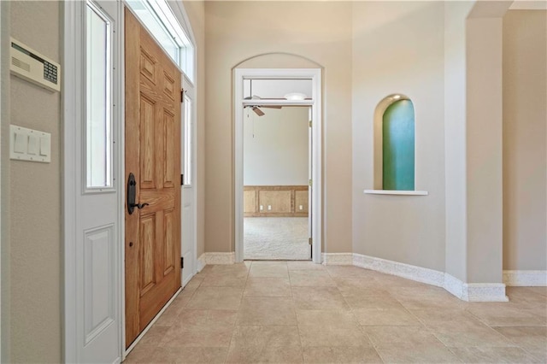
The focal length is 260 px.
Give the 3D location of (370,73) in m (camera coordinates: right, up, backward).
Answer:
(1.23, 1.37, -3.30)

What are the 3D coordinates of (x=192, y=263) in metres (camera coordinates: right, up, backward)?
(-0.92, -0.93, -2.98)

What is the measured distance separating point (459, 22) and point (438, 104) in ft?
2.49

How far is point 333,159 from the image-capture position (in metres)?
3.45

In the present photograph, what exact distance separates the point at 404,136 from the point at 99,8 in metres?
3.12

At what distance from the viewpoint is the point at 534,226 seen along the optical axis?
8.89 ft

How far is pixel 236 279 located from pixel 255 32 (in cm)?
313

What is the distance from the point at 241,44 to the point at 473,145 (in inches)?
115

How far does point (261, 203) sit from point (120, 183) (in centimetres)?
655

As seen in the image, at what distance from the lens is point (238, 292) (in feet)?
8.41

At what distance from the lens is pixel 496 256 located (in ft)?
7.97

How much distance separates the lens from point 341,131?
346 cm

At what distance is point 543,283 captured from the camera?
8.93 ft

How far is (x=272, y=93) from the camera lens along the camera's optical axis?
14.7ft

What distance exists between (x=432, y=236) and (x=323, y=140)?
1.68 metres

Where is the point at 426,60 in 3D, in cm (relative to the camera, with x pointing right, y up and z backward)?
(168, 134, -287)

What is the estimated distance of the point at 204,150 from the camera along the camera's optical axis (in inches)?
135

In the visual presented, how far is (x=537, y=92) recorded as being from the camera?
268 cm

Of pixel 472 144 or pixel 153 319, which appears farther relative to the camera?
pixel 472 144

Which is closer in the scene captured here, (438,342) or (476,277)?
(438,342)

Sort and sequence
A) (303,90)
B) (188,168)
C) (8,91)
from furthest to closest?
(303,90) > (188,168) > (8,91)

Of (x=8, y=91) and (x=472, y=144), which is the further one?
(x=472, y=144)

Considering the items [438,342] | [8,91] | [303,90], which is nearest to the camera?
[8,91]
